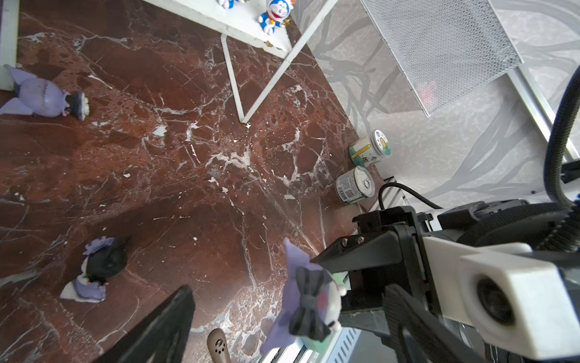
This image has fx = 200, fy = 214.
Check whether the tin can @ 355,183 sits less than 290 mm away from the jaw tips.
Answer:
No.
How far does the purple figurine @ 311,291 sit from the gripper fingertips? In mm, please. Tell me briefly.
Answer:
16 mm from the fingertips.
